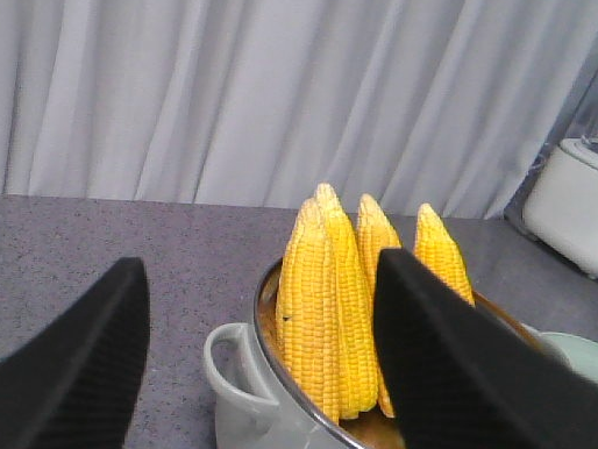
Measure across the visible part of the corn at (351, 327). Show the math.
Physical size: about 16.7 cm
Edge pixels: (336, 195), (361, 410)
Size in pixels = sqrt((361 - 336)^2 + (410 - 195)^2) = 216 px
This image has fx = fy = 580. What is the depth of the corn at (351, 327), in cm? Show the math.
Depth = focal length * physical size / size in pixels = 580 * 16.7 / 216 = 44.8 cm
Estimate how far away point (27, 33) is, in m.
0.67
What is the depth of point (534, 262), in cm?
92.5
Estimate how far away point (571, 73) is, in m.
0.93
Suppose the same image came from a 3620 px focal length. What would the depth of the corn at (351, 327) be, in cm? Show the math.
Depth = focal length * physical size / size in pixels = 3620 * 16.7 / 216 = 279.9 cm
